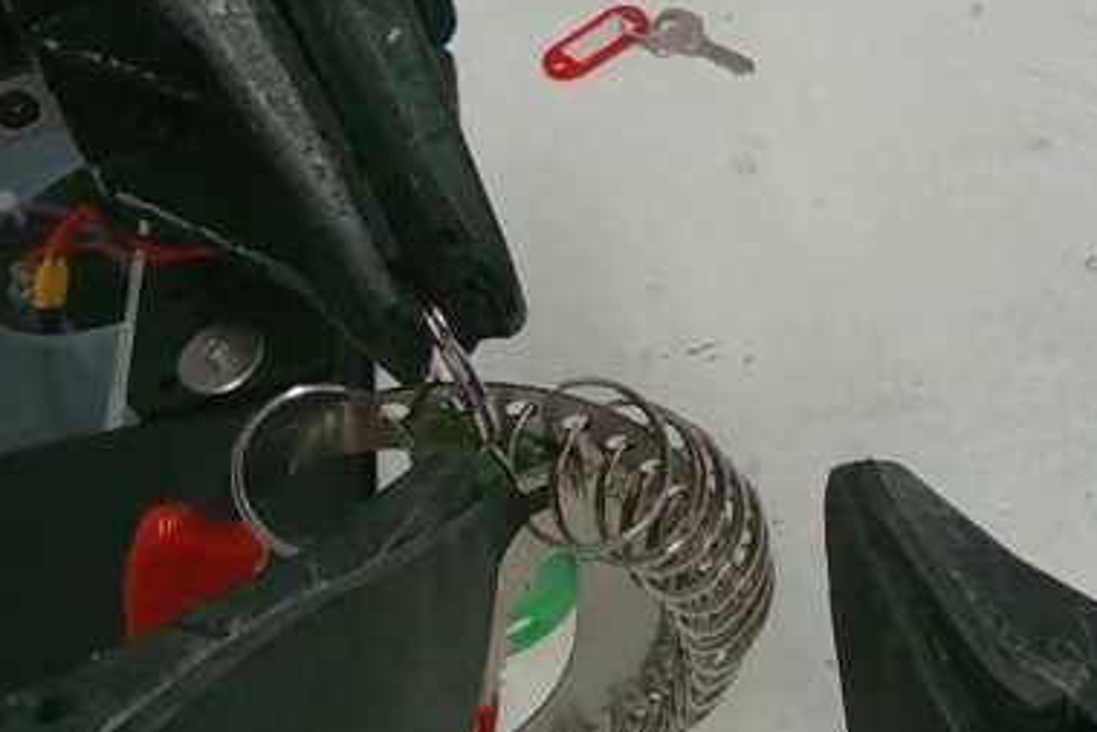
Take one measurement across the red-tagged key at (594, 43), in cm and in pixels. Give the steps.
Physical size: about 4.8 cm
Edges: (548, 74), (642, 12)
Size in the image = sqrt((642 - 548)^2 + (74 - 12)^2) = 113 px
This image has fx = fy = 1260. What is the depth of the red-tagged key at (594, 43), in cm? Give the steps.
Depth = focal length * physical size / size in the image = 1260 * 4.8 / 113 = 53.5 cm
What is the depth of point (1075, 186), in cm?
43.1
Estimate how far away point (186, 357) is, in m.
0.429
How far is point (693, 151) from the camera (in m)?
0.467
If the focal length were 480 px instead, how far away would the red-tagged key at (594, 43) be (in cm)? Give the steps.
Depth = focal length * physical size / size in the image = 480 * 4.8 / 113 = 20.4 cm
